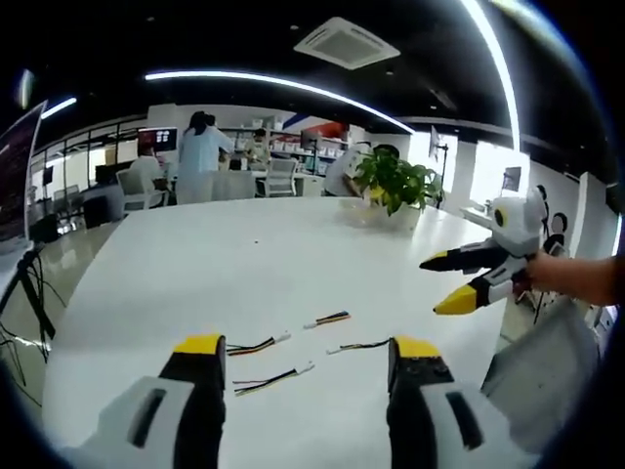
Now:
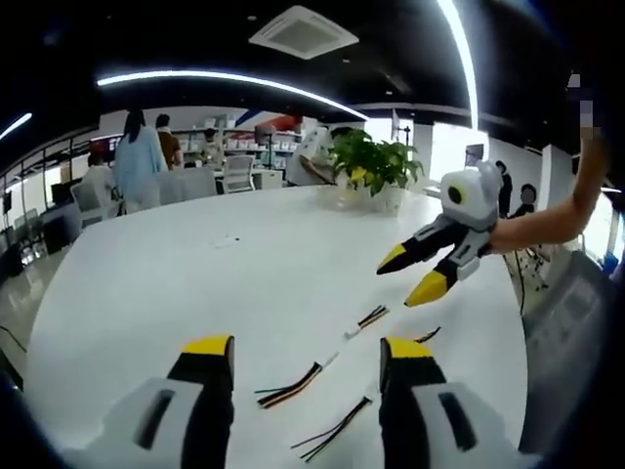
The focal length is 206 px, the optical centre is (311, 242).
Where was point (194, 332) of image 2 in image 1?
[207, 302]
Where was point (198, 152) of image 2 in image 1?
[245, 151]
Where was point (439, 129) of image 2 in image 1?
[482, 148]
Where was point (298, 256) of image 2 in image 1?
[301, 262]
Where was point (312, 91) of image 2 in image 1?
[357, 100]
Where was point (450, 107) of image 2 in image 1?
[494, 126]
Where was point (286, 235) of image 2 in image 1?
[299, 243]
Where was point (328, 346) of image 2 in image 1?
[292, 329]
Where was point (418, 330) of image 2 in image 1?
[371, 337]
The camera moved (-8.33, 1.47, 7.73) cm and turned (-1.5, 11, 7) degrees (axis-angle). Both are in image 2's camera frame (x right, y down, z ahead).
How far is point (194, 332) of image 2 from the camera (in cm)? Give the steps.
In image 1: (207, 302)
Lens distortion: too large to triangulate
Depth by eye ≈ 19.1 cm
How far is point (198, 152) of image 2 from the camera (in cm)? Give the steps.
In image 1: (245, 151)
Lens distortion: too large to triangulate
Depth by eye ≈ 404.5 cm
